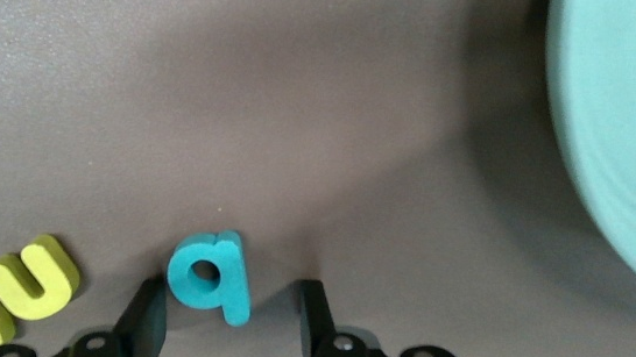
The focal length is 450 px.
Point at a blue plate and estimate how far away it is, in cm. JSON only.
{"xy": [580, 111], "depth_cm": 11.4}
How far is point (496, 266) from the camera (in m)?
0.15
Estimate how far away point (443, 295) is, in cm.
15.7
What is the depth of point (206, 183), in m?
0.14
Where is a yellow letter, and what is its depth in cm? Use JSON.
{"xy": [34, 290], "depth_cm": 14.7}
